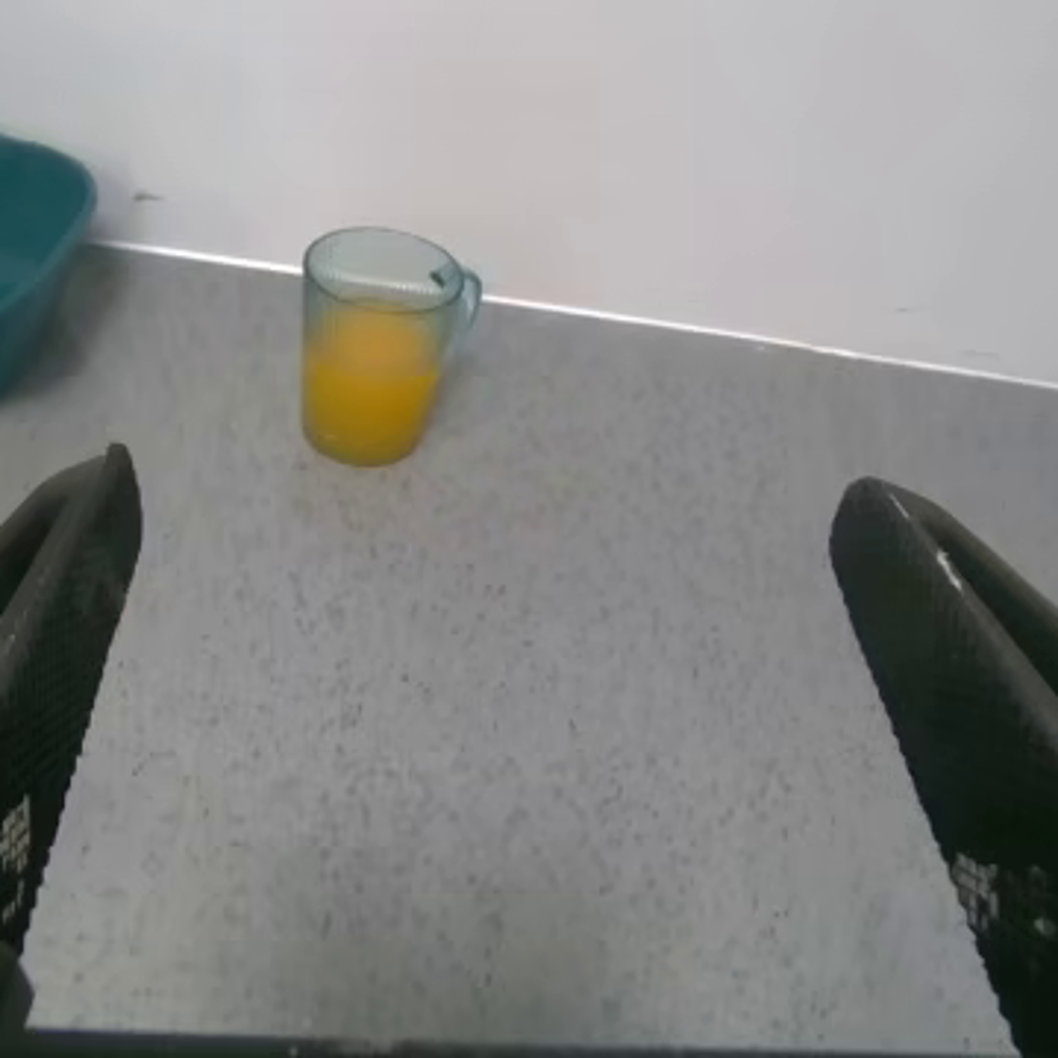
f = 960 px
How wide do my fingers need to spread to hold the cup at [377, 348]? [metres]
Roughly 0.079 metres.
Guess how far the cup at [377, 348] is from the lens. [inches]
19.1 inches, roughly.
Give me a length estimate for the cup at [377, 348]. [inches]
Somewhere around 5.0 inches.
